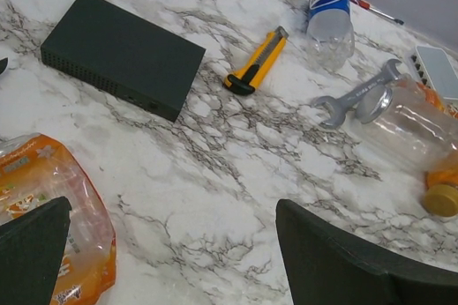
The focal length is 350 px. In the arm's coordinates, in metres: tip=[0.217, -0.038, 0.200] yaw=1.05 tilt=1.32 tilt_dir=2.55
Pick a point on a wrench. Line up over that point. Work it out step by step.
Wrench: pixel (337, 106)
Going straight down, the gripper lands at: (121, 269)
Offset right in the image ~ 0.272 m
Offset up in the image ~ 0.226 m
Image right, in the arm's axes = (cos(yaw), sin(yaw)) = (cos(1.05), sin(1.05)) = (0.498, 0.867)
Image up, in the arm's axes = (-sin(yaw), cos(yaw)) = (-0.867, 0.498)
Move = offset right * image right + offset up * image up = 0.272 * (0.498, 0.867) + 0.226 * (-0.867, 0.498) = (-0.060, 0.348) m
Goal = tip + move = (0.217, -0.038) + (-0.060, 0.348) = (0.157, 0.310) m
Distance to move = sqrt((-0.060)**2 + 0.348**2) = 0.353 m
Lined up already (within 0.02 m)? 0.353 >= 0.02, so no
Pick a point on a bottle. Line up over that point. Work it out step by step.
Bottle: pixel (329, 29)
Going straight down, the gripper lands at: (121, 269)
Offset right in the image ~ 0.249 m
Offset up in the image ~ 0.322 m
Image right, in the arm's axes = (cos(yaw), sin(yaw)) = (cos(1.05), sin(1.05)) = (0.498, 0.867)
Image up, in the arm's axes = (-sin(yaw), cos(yaw)) = (-0.867, 0.498)
Move = offset right * image right + offset up * image up = 0.249 * (0.498, 0.867) + 0.322 * (-0.867, 0.498) = (-0.155, 0.376) m
Goal = tip + move = (0.217, -0.038) + (-0.155, 0.376) = (0.062, 0.338) m
Distance to move = sqrt((-0.155)**2 + 0.376**2) = 0.407 m
Lined up already (within 0.02 m)? 0.407 >= 0.02, so no
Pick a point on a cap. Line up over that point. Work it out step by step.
Cap: pixel (445, 201)
Going straight down, the gripper lands at: (121, 269)
Offset right in the image ~ 0.384 m
Offset up in the image ~ 0.092 m
Image right, in the arm's axes = (cos(yaw), sin(yaw)) = (cos(1.05), sin(1.05)) = (0.498, 0.867)
Image up, in the arm's axes = (-sin(yaw), cos(yaw)) = (-0.867, 0.498)
Move = offset right * image right + offset up * image up = 0.384 * (0.498, 0.867) + 0.092 * (-0.867, 0.498) = (0.111, 0.379) m
Goal = tip + move = (0.217, -0.038) + (0.111, 0.379) = (0.328, 0.341) m
Distance to move = sqrt(0.111**2 + 0.379**2) = 0.395 m
Lined up already (within 0.02 m)? 0.395 >= 0.02, so no
